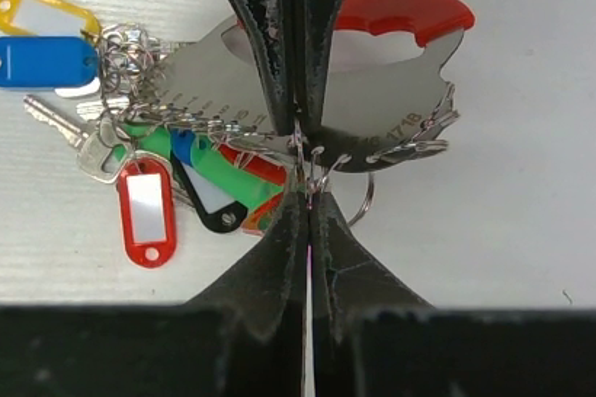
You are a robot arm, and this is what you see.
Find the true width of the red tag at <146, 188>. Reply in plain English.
The red tag at <146, 188> has a width of 2.3 centimeters.

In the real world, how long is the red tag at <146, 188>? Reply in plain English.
Physically, the red tag at <146, 188> is about 4.8 centimeters in length.

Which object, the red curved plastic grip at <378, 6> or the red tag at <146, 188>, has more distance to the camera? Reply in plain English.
Of the red curved plastic grip at <378, 6> and the red tag at <146, 188>, the one farther from the camera is the red tag.

